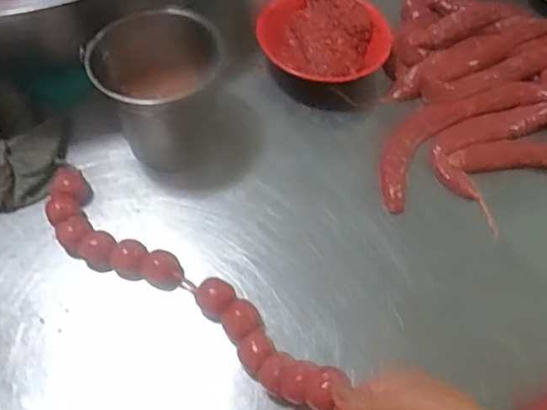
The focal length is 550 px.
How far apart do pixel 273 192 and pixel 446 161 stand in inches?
8.32

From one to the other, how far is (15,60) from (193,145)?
23.1 centimetres

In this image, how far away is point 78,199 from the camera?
0.60 metres

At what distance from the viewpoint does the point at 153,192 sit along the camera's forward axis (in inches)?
24.80

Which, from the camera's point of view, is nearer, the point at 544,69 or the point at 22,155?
the point at 22,155

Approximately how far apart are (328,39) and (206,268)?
0.34m

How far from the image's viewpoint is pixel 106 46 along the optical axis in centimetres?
58.1

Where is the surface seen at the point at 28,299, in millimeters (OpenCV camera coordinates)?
(-243, 94, 565)

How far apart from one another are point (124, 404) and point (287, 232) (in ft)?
0.77

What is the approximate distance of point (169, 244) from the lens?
59.6 centimetres

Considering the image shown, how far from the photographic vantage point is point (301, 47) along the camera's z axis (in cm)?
70.7

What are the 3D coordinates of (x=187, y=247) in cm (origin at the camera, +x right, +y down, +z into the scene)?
(-9.1, 4.5, 59.7)

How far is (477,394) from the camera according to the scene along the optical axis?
0.52m

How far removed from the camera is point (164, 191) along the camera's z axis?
2.070ft

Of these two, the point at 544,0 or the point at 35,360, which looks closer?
the point at 35,360

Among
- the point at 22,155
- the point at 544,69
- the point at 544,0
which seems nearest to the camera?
the point at 22,155

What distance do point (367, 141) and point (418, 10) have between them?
0.26m

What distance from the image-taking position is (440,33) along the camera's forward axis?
2.406ft

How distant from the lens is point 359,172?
25.49 inches

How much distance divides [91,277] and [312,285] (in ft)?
0.74

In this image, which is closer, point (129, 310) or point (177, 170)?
point (129, 310)

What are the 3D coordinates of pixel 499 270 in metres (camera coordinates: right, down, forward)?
(0.246, 0.072, 0.588)

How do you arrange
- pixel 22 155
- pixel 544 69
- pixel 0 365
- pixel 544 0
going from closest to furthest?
pixel 0 365
pixel 22 155
pixel 544 69
pixel 544 0
